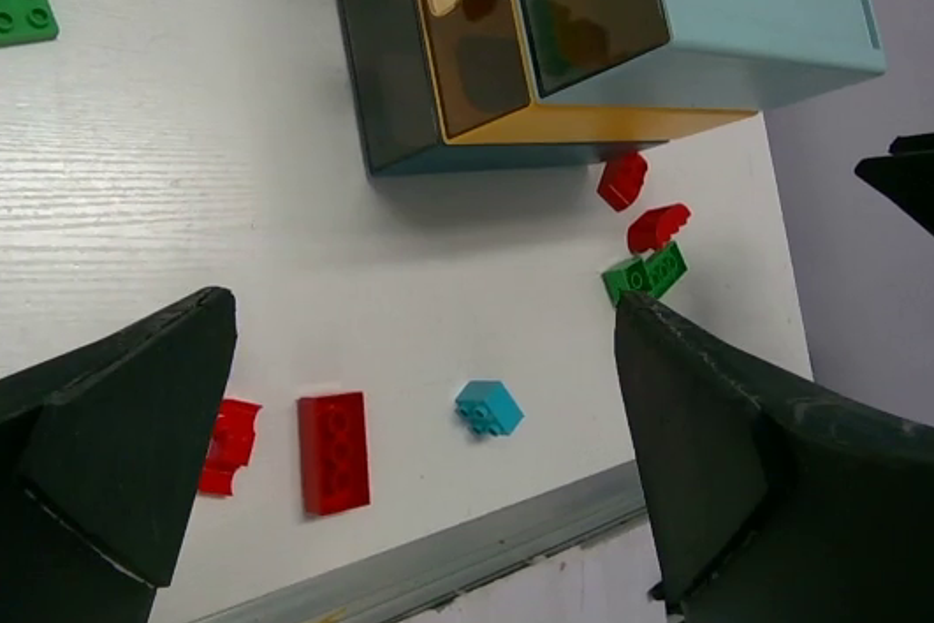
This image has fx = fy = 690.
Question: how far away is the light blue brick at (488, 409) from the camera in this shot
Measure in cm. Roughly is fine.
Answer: Close to 45 cm.

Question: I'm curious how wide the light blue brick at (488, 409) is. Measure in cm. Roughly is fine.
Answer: My estimate is 4 cm.

